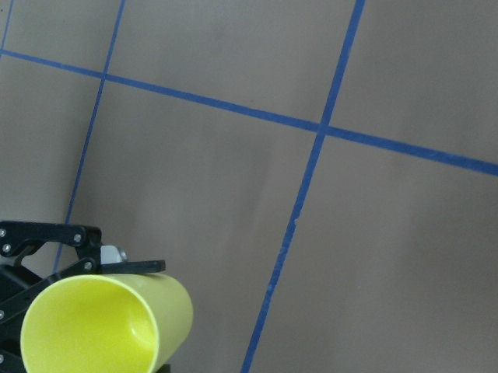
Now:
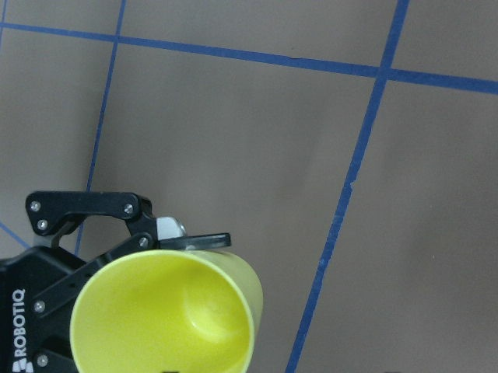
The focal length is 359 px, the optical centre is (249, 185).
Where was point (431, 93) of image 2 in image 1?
[359, 149]
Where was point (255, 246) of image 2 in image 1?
[215, 270]
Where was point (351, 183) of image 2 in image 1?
[295, 220]
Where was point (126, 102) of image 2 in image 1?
[109, 133]
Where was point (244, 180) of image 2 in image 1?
[208, 211]
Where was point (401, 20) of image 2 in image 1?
[337, 86]
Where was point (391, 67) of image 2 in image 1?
[329, 125]
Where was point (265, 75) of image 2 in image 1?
[229, 121]
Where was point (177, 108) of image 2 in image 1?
[154, 143]
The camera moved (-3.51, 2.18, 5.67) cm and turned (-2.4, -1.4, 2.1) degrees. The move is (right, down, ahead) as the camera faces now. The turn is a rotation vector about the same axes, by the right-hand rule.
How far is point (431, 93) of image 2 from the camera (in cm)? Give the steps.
Match in image 1: (359, 149)
Lens distortion: small
With the camera's turn undone = (359, 149) rotated by (2.4, 1.4, -2.1) degrees = (368, 129)
Shift in x = 368 - 431 = -63 px
Pixels from centre = 368 - 249 = 119 px
Depth = (focal length × move right - pixels from centre × move ahead) / shift = (359 × (-3.51) - 119 × 5.67) / (-63) = (-1260.09 - 674.73) / (-63) = -1934.82 / (-63) = 30.7 cm
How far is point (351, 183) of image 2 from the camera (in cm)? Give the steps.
Match in image 1: (295, 220)
Lens distortion: small
With the camera's turn undone = (295, 220) rotated by (2.4, 1.4, -2.1) degrees = (305, 203)
Shift in x = 305 - 351 = -46 px
Pixels from centre = 305 - 249 = 56 px
Depth = (focal length × move right - pixels from centre × move ahead) / shift = (359 × (-3.51) - 56 × 5.67) / (-46) = (-1260.09 - 317.52) / (-46) = -1577.61 / (-46) = 34.3 cm
